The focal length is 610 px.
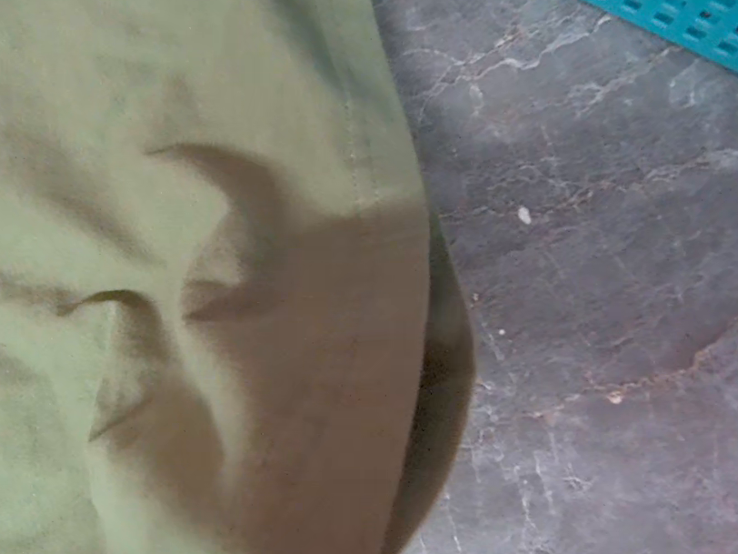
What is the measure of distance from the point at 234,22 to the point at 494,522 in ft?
0.615

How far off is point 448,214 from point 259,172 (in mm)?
70

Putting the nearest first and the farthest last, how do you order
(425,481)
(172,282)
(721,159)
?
(425,481) → (172,282) → (721,159)

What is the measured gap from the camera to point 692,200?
225 millimetres

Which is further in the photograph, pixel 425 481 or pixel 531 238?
pixel 531 238

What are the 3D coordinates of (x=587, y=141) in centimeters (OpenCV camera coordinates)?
(7.6, -4.5, 23.0)

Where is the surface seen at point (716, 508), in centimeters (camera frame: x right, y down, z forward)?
(10.7, 6.8, 20.9)

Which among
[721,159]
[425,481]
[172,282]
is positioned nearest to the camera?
[425,481]

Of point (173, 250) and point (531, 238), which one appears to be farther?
point (531, 238)

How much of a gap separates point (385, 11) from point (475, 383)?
137 millimetres

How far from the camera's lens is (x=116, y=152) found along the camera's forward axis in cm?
21.8

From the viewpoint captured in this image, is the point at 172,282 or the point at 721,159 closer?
the point at 172,282

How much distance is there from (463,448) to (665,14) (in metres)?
0.149

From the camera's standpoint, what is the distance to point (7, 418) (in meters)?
0.210

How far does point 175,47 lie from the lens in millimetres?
221

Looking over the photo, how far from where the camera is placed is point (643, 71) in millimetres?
233

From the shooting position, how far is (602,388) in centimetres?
21.7

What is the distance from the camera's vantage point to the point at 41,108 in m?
0.223

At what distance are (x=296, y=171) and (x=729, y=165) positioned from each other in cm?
14.7

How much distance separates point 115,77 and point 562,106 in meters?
0.166

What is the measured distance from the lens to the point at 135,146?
218mm

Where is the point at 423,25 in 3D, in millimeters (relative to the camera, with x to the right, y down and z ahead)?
(19, -91, 241)

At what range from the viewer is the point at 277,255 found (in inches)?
7.95
